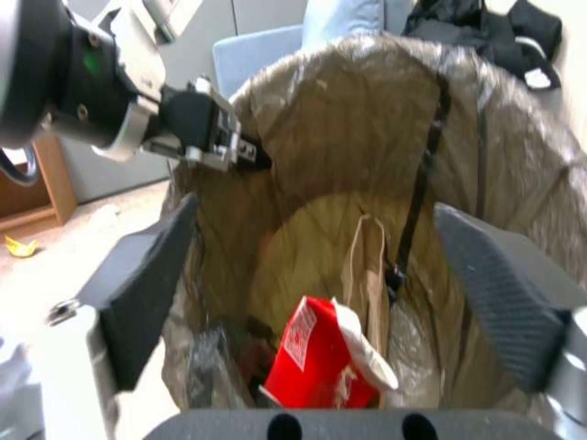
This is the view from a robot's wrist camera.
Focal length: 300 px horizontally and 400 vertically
Is pixel (571, 167) or pixel (516, 106) the nearer one? pixel (571, 167)
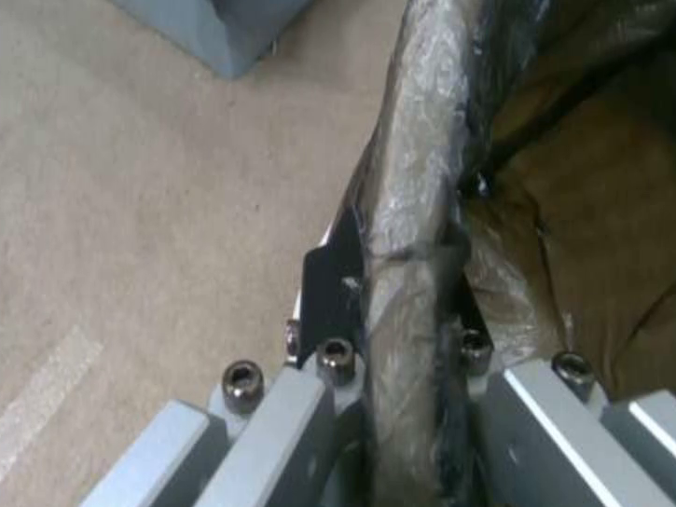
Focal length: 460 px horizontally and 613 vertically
Is pixel (29, 172) or pixel (34, 5) the nearer one? pixel (29, 172)
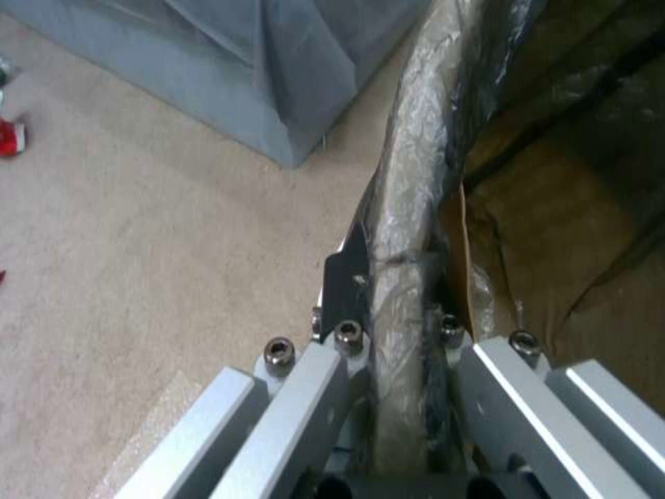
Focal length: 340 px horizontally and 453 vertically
Is pixel (178, 406) or pixel (283, 245) the nearer one? pixel (178, 406)
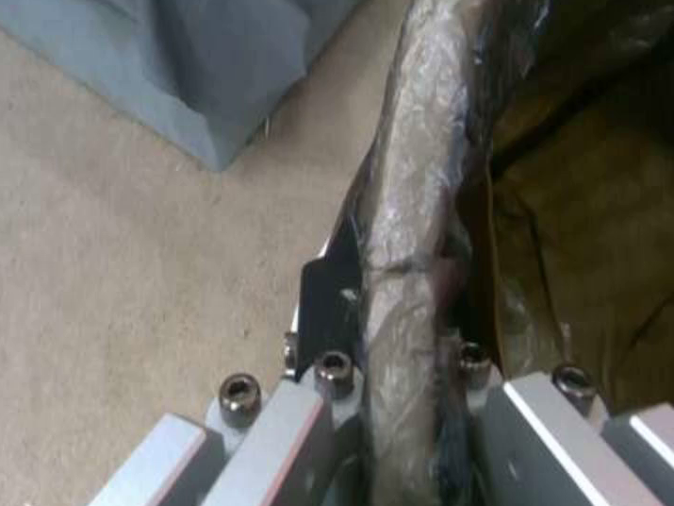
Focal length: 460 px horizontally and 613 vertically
Is pixel (318, 210) or pixel (139, 379) the nearer one? pixel (139, 379)
